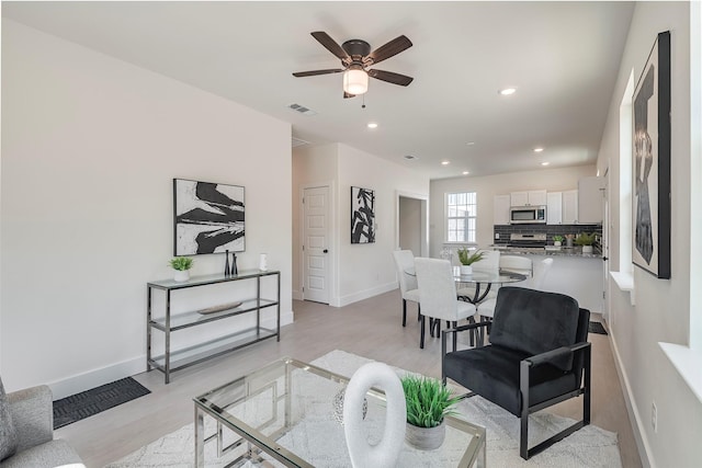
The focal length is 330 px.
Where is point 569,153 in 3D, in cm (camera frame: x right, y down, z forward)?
(410, -150, 616)

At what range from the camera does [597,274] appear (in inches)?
190

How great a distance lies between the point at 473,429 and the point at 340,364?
1909mm

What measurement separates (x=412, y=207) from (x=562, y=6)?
7301 millimetres

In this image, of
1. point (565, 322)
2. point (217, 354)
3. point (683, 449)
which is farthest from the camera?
point (217, 354)

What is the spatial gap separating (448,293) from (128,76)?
3.54 m

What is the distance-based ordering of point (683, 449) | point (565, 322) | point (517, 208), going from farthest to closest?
1. point (517, 208)
2. point (565, 322)
3. point (683, 449)

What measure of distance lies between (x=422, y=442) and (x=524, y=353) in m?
1.34

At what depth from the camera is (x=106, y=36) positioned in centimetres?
248

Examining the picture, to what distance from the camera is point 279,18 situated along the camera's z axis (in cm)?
226

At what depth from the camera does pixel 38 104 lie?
242 cm

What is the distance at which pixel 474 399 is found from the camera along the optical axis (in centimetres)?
247

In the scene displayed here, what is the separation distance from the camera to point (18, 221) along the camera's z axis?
232 centimetres

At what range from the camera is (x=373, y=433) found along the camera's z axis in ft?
4.72

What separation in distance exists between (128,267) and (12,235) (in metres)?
0.78

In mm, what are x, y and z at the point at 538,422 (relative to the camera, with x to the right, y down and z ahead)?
(1260, 1271, 2215)

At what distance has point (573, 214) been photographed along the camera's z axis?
7.18 m

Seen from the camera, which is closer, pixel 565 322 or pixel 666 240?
pixel 666 240

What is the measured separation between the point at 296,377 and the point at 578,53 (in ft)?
10.8

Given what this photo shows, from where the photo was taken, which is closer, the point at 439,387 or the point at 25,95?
the point at 439,387

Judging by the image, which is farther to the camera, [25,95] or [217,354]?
[217,354]

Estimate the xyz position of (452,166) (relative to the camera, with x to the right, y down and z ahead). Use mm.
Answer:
(2250, -1508, 7289)

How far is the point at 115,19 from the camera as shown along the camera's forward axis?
227 cm
